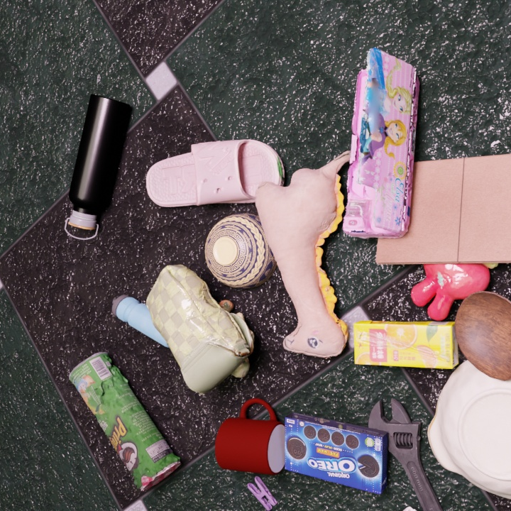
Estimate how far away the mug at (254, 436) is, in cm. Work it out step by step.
Opposite edges: (253, 398), (253, 472)
Real size parallel to the image plane ≈ 10.8 cm
Apparent size = 472 − 398 = 74 px
Focal length ≈ 650 px
Depth = focal length × real size ÷ apparent size = 650 × 10.8 ÷ 74 = 94.9 cm
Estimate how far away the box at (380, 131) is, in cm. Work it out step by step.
Opposite edges: (391, 55), (377, 238)
Real size parallel to the image plane ≈ 23.4 cm
Apparent size = √((391 − 377)² + (238 − 55)²) = 184 px
Depth = focal length × real size ÷ apparent size = 650 × 23.4 ÷ 184 = 82.7 cm
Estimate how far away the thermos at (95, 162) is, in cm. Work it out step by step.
Opposite edges: (112, 98), (82, 228)
Real size parallel to the image plane ≈ 21.5 cm
Apparent size = √((112 − 82)² + (228 − 98)²) = 133 px
Depth = focal length × real size ÷ apparent size = 650 × 21.5 ÷ 133 = 105.1 cm
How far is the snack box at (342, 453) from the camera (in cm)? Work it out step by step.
Opposite edges: (285, 440), (387, 464)
Real size parallel to the image plane ≈ 14.5 cm
Apparent size = √((387 − 285)² + (464 − 440)²) = 105 px
Depth = focal length × real size ÷ apparent size = 650 × 14.5 ÷ 105 = 89.8 cm
